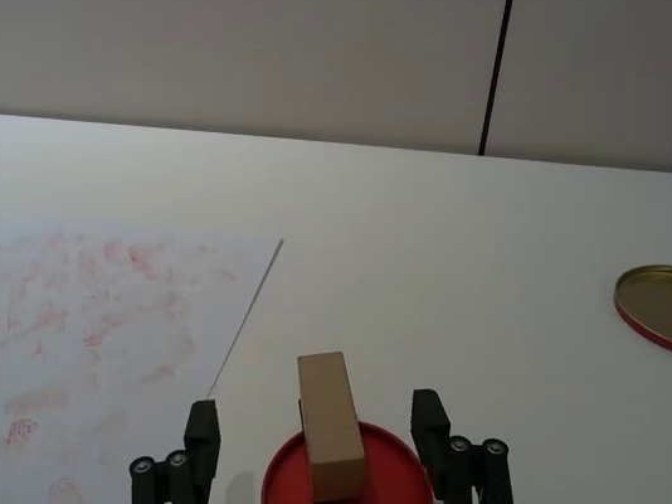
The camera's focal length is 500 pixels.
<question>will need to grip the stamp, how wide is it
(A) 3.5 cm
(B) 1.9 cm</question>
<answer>B</answer>
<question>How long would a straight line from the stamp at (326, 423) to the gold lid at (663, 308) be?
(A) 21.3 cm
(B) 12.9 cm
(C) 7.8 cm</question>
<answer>A</answer>
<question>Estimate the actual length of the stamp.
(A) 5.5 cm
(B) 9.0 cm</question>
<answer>A</answer>
